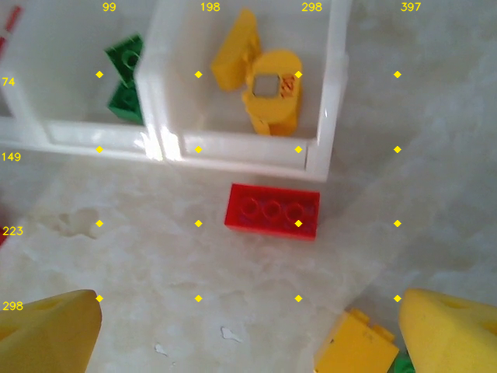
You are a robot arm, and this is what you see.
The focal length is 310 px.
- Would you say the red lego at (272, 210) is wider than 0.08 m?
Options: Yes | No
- No
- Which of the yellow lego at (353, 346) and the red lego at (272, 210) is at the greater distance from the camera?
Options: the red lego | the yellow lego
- the red lego
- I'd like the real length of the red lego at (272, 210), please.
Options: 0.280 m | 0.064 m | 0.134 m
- 0.064 m
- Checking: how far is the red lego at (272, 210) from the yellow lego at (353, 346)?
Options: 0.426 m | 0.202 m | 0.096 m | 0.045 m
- 0.096 m
